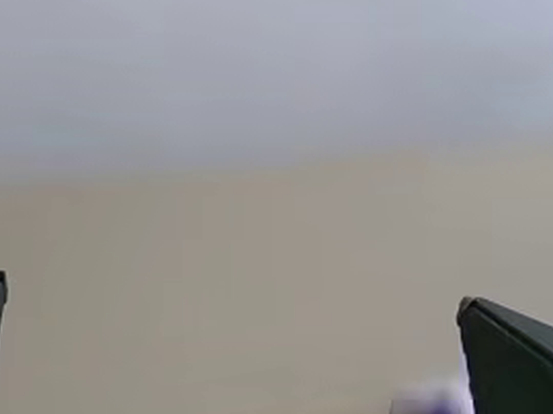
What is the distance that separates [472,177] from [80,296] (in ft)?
1.892

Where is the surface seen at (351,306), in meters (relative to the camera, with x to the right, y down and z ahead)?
(0.062, 0.086, 0.701)

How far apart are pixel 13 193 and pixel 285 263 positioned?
1.183ft

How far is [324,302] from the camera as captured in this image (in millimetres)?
707

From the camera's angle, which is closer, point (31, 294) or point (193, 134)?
point (31, 294)

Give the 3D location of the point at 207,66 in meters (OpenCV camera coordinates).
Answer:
(-0.094, -0.185, 1.087)

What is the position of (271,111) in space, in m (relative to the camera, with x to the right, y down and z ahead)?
(-0.011, -0.131, 1.145)

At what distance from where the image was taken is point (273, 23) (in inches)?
43.46

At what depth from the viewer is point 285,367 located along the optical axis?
0.598 metres

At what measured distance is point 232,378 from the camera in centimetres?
58.1

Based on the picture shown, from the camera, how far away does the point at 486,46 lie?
49.18 inches

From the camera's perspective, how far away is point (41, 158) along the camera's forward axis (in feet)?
3.363

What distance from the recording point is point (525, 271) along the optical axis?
79.3 centimetres

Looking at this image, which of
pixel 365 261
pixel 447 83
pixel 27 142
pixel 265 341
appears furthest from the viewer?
pixel 447 83

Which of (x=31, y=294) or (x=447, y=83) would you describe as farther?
(x=447, y=83)

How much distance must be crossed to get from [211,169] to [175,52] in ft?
0.526

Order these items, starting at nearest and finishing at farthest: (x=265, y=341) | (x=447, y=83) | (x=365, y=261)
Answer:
1. (x=265, y=341)
2. (x=365, y=261)
3. (x=447, y=83)

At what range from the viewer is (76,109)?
40.49 inches

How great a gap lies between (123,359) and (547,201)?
23.58 inches

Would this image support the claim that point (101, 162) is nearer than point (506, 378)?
No

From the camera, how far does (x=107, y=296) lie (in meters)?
0.689

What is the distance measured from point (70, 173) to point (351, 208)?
1.225 ft

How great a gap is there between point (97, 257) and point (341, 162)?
437 millimetres
